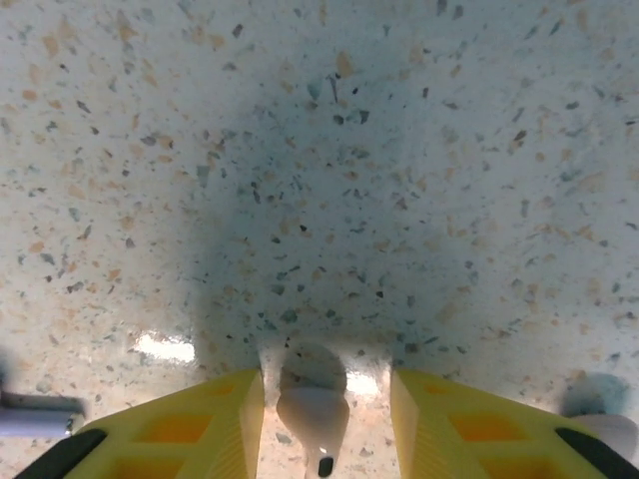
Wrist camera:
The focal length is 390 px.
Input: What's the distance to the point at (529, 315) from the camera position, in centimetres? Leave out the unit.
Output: 8.7
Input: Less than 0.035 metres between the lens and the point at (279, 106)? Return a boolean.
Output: false
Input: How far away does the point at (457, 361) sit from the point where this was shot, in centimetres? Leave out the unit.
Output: 9.1
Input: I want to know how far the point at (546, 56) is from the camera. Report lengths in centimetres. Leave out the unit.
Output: 7.1
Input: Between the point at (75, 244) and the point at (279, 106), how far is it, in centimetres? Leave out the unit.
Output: 5.3
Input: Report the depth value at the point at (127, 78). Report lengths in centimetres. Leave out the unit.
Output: 7.3
